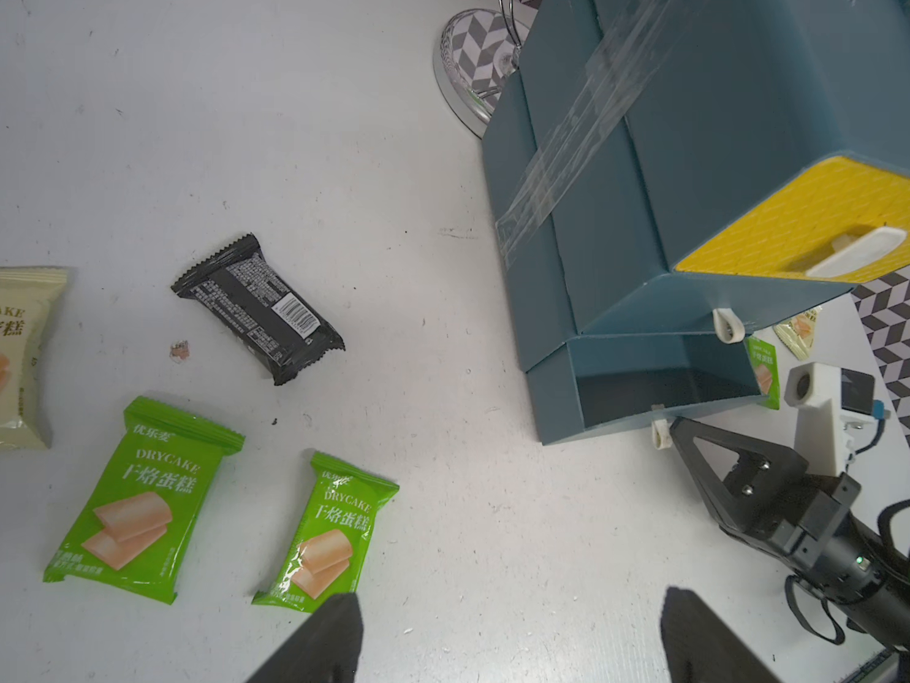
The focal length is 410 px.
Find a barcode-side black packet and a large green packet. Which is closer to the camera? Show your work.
Barcode-side black packet: pixel (258, 309), depth ≈ 25.1 cm
Large green packet: pixel (142, 502), depth ≈ 20.3 cm
Compare the depths: 20.3 < 25.1
Closer: large green packet
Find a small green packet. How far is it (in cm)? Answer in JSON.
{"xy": [326, 533], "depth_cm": 23.2}
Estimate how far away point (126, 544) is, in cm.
19.7
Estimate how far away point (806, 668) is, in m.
0.368
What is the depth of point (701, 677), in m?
0.071
